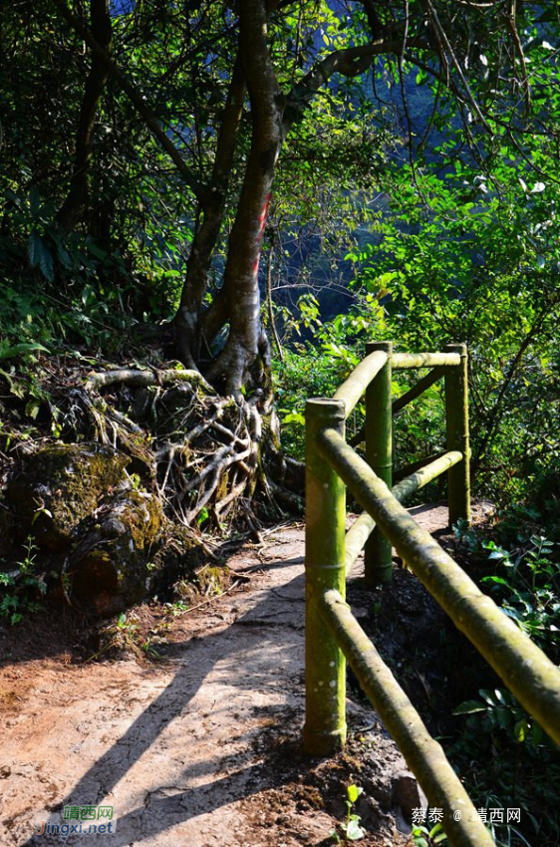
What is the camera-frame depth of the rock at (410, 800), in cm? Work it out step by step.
Edge pixels: (397, 773), (422, 820)
Physical size across the view ≈ 14.5 cm
Size in pixels = sqrt((422 - 397)^2 + (820 - 773)^2) = 53 px
Focal length ≈ 730 px
Depth = focal length * physical size / size in pixels = 730 * 14.5 / 53 = 199.7 cm
